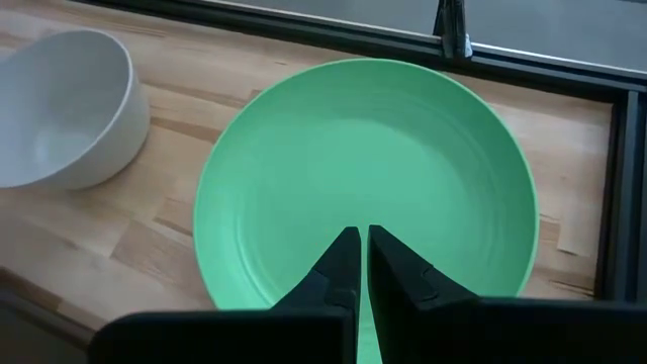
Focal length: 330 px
My fingers vs the white bowl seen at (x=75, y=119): how far apart, left to right?
(a) right 29.6 centimeters (b) left 29.6 centimeters
-> (b) left 29.6 centimeters
How much more forward travel do the fingers need to be level with the white bowl?
(a) 47.4 centimeters (b) 26.9 centimeters
-> (b) 26.9 centimeters
